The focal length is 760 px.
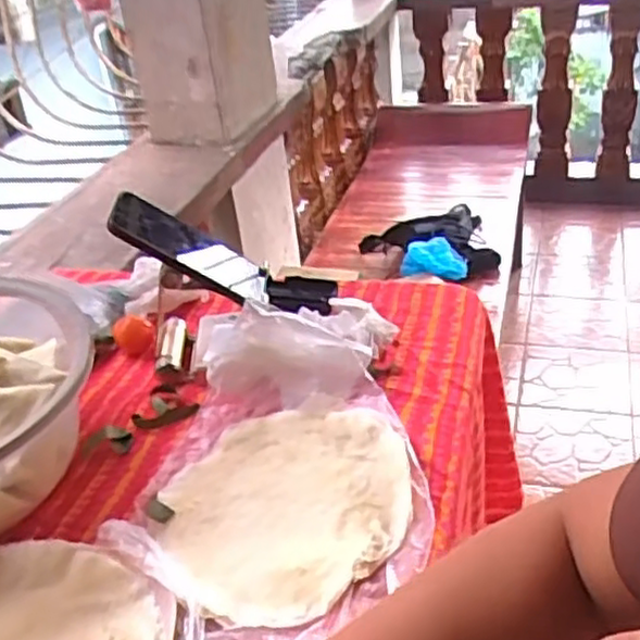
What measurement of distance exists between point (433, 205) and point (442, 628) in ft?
6.451

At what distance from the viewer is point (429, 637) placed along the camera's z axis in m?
0.359

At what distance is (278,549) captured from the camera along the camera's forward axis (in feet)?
1.867

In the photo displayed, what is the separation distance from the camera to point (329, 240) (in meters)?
2.096

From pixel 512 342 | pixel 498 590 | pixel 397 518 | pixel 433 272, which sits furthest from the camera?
pixel 512 342

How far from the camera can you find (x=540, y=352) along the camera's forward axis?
218.1 centimetres

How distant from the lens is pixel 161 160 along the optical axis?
1.519 m

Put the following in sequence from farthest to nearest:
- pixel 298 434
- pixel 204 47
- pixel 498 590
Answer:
pixel 204 47, pixel 298 434, pixel 498 590

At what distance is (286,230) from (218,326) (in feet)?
3.436

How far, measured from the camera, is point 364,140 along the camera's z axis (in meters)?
2.554

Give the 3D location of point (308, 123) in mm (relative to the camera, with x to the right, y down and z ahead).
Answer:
(-31, -522, 2048)

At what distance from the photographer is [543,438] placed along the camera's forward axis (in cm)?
188.0

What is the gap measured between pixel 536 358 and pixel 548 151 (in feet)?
2.967

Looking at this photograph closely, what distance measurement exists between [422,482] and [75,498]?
0.963ft

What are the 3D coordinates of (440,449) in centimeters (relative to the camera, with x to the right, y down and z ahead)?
(10.2, 11.0, 64.1)

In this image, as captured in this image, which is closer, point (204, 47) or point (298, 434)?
point (298, 434)

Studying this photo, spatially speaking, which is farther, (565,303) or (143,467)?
(565,303)

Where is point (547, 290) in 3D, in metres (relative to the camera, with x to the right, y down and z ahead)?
(0.742, -0.096, 2.474)

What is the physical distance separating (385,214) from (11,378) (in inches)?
64.19

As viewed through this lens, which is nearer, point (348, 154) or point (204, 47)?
point (204, 47)

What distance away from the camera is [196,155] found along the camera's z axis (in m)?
1.504

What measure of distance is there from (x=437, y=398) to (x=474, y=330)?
12.7 centimetres

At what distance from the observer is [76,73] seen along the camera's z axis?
1.799m
